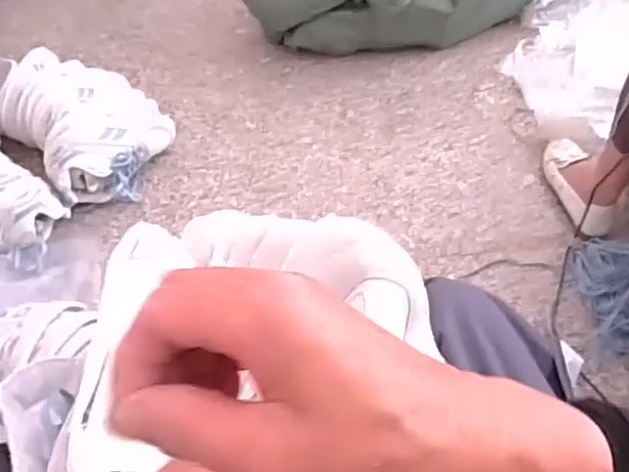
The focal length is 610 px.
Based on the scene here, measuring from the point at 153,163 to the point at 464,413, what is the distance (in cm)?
113.7

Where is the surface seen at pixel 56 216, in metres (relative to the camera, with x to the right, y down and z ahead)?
(-0.441, -0.037, 1.122)

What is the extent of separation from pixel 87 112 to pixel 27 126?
12.0 centimetres

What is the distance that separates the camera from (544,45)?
1.375 metres

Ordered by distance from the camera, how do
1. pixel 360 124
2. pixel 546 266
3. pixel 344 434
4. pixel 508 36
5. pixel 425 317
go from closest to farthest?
pixel 344 434
pixel 425 317
pixel 546 266
pixel 360 124
pixel 508 36

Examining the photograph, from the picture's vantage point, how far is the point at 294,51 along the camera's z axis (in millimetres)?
1427

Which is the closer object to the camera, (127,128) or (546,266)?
(546,266)

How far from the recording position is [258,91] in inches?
53.42

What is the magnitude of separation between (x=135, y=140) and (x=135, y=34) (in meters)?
0.473

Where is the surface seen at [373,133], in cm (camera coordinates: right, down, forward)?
(12.3, -21.3, 125.8)

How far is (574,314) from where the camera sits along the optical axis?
97.7cm

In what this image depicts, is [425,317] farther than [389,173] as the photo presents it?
No

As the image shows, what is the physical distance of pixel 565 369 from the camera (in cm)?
48.8

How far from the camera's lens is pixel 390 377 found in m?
0.195

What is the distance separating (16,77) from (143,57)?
0.315 m

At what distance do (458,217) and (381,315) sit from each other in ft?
2.477

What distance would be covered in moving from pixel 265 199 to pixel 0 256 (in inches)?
17.32

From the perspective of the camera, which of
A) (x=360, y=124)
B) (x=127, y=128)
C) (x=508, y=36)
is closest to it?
(x=127, y=128)

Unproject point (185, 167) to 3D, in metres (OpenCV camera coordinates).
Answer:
(-0.249, -0.137, 1.239)

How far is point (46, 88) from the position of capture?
1.172m

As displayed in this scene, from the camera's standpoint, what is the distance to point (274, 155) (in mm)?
1246

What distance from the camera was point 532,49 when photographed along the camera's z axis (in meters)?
1.374

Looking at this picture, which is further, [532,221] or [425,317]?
[532,221]
